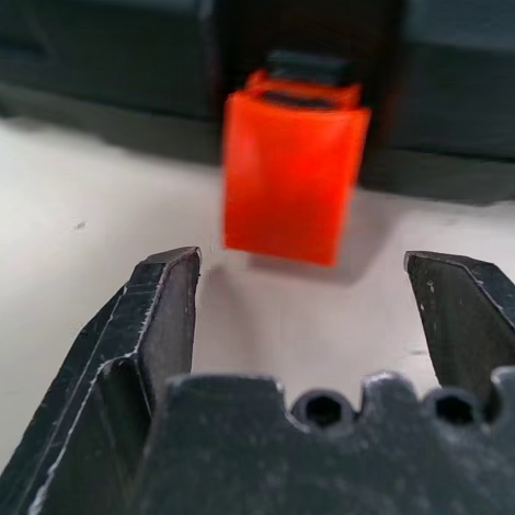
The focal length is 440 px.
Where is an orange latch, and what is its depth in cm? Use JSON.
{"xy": [294, 134], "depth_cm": 9.0}
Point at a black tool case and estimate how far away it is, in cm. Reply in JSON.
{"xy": [498, 88], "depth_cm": 8.0}
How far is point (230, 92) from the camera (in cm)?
10.0
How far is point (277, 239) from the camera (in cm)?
10.2
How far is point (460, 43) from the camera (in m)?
0.074
